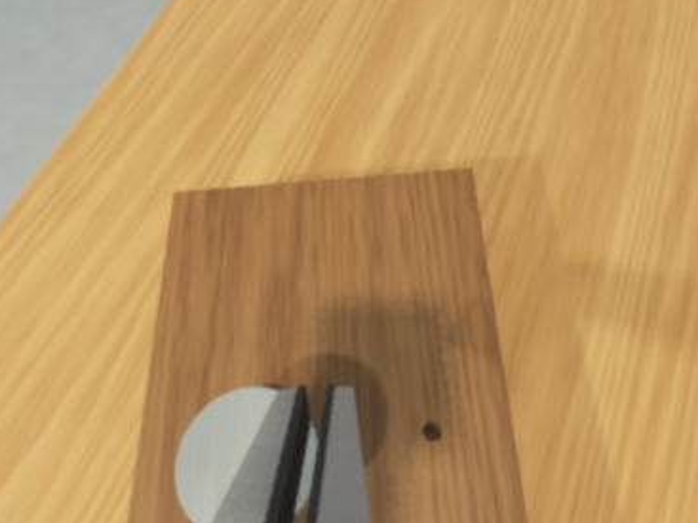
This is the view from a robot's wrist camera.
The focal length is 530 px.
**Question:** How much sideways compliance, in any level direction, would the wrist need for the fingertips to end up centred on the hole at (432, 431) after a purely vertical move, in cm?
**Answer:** 2

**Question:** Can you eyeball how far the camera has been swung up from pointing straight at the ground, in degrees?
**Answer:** 26

